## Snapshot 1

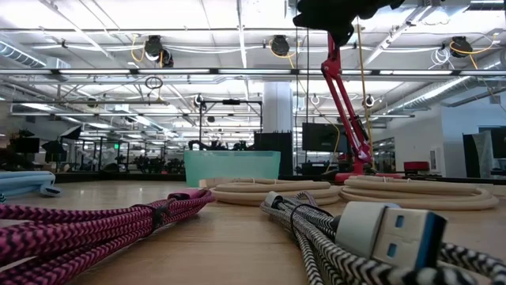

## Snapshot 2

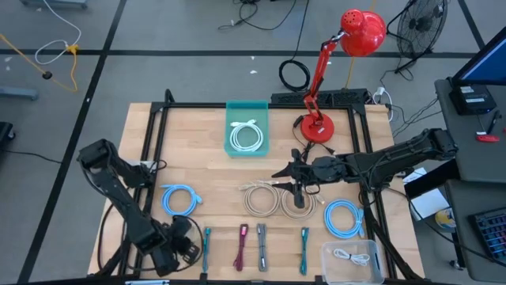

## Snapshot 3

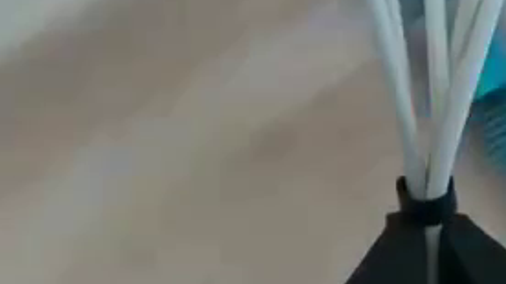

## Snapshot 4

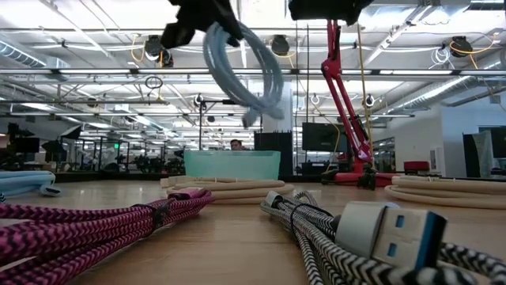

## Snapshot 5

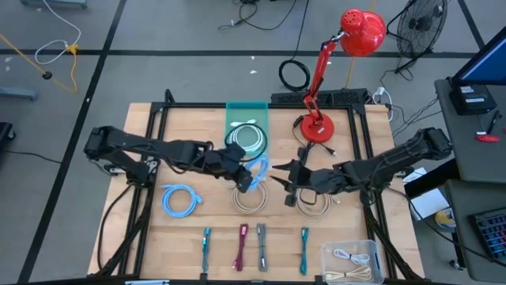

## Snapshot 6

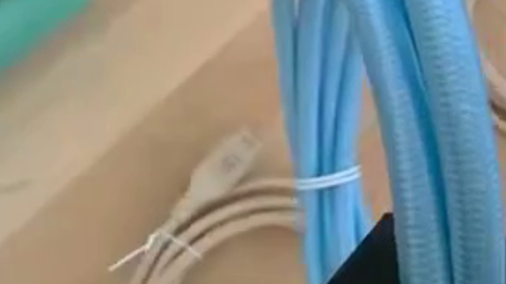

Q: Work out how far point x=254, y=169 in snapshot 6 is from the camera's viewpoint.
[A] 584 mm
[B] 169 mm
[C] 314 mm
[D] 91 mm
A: C
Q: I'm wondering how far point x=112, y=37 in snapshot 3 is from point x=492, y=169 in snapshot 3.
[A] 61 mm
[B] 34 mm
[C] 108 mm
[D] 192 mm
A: C
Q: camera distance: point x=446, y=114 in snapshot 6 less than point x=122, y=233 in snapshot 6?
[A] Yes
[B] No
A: A
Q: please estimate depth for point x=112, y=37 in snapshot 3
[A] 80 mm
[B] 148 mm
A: B
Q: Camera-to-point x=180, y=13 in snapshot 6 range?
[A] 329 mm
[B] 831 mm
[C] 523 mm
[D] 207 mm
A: A
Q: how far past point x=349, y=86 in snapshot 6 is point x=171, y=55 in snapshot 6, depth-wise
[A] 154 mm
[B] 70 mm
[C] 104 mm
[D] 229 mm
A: A
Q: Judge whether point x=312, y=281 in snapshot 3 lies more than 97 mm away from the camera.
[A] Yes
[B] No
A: A
